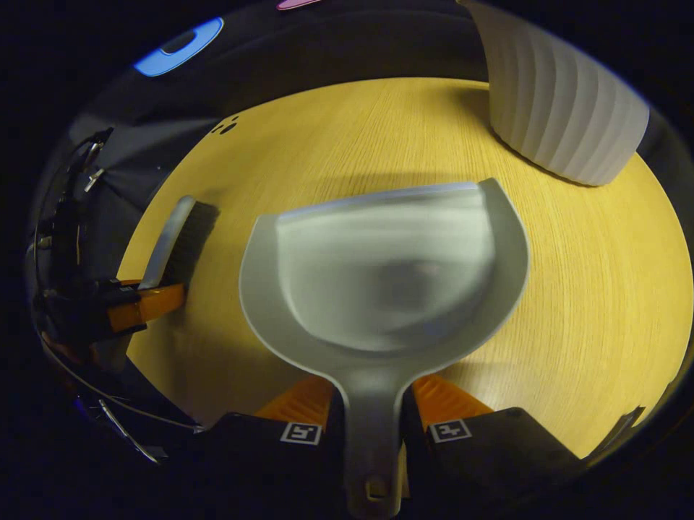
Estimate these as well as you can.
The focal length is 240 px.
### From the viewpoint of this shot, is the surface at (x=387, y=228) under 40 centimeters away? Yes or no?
yes

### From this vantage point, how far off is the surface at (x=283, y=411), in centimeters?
8.1 centimeters

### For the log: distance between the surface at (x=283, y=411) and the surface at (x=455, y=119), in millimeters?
367 millimeters

